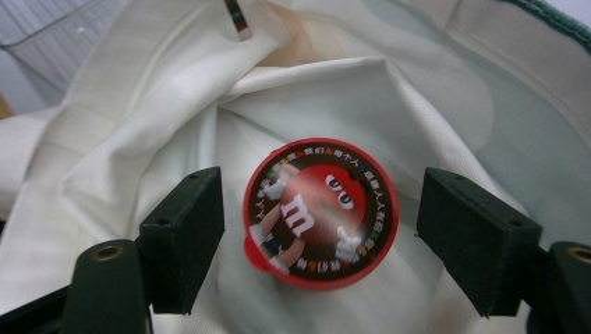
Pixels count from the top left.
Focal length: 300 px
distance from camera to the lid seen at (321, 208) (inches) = 4.7
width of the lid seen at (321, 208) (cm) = 6.2
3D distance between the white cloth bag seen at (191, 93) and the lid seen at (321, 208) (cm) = 9.8
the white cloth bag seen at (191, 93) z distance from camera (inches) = 6.5
